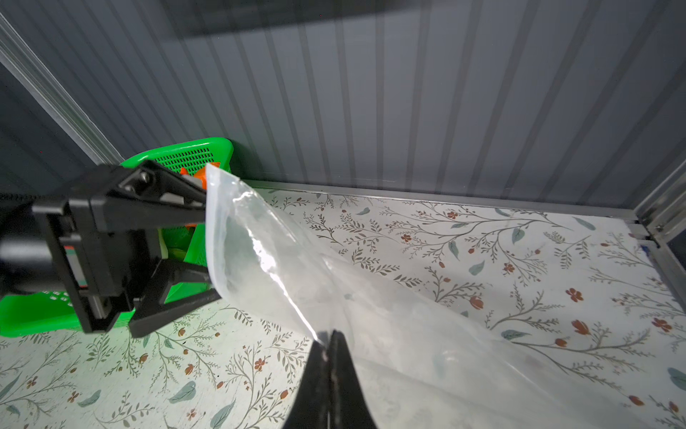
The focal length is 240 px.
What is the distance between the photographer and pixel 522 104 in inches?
13.22

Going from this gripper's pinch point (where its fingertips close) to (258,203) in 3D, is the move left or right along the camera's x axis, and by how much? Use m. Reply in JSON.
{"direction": "left", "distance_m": 0.041}

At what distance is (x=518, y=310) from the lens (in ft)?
0.982

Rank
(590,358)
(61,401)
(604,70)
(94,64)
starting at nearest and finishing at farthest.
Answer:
1. (590,358)
2. (604,70)
3. (61,401)
4. (94,64)

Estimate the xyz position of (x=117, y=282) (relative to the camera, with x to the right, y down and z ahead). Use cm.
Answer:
(-14.0, 4.5, 15.8)

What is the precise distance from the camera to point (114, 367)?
0.332 metres

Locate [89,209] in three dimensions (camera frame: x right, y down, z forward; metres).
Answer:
(-0.132, 0.000, 0.132)

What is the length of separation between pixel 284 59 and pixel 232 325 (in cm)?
39.1

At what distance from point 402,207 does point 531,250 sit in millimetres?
195

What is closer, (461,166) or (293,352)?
(293,352)

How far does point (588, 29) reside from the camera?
269mm

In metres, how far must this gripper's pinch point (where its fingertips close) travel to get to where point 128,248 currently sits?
0.165

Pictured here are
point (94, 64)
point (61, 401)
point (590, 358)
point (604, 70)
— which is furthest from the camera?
point (94, 64)

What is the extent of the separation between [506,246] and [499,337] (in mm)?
133

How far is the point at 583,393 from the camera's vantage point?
0.790 feet

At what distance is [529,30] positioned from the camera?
28.3 cm

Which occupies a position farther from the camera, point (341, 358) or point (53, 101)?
point (53, 101)

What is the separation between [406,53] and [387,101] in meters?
0.068

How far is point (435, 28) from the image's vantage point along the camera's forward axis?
307 mm

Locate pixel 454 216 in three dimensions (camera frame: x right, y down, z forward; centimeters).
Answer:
(21.2, 1.2, 41.2)

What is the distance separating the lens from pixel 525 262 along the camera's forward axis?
0.338m

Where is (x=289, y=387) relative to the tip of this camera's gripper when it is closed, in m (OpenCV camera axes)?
(-0.047, 0.147, 0.191)

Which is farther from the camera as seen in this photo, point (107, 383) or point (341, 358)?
point (107, 383)

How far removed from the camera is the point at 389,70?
354mm

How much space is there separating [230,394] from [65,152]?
73.4 centimetres

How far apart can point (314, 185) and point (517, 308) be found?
1.313ft

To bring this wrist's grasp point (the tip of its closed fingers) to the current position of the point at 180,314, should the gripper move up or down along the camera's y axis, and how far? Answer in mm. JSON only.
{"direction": "down", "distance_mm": 26}
